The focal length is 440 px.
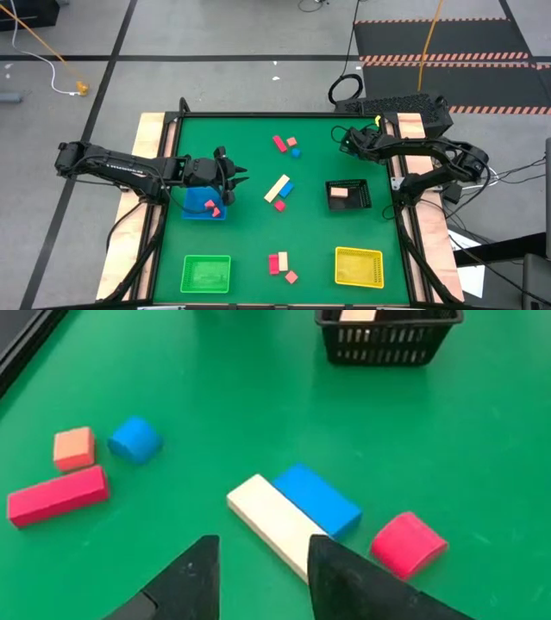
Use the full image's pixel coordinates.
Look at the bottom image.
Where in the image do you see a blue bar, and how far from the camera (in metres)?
(318,499), 0.302 metres

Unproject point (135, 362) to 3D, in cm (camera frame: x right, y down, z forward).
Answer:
(-14.3, -10.3, 43.4)

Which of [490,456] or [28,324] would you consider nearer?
[490,456]

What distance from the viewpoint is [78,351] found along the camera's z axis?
1.493 feet

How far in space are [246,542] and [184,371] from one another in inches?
7.92

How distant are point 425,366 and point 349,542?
19.1cm

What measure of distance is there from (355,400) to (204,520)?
16.6cm

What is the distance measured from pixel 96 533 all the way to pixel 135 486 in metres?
0.048

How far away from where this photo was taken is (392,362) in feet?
1.311

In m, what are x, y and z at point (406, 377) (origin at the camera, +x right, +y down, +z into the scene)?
(0.110, -0.074, 0.394)

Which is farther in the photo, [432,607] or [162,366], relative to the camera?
[162,366]

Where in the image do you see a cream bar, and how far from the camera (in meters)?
(270, 520), 0.290 meters

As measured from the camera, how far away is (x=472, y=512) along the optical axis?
306 millimetres

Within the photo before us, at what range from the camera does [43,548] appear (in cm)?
30.2

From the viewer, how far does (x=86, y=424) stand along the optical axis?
15.05 inches

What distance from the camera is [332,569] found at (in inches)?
3.54

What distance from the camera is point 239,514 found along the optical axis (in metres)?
0.305

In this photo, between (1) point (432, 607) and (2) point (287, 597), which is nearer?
(1) point (432, 607)

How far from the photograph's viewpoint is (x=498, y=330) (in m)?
0.427
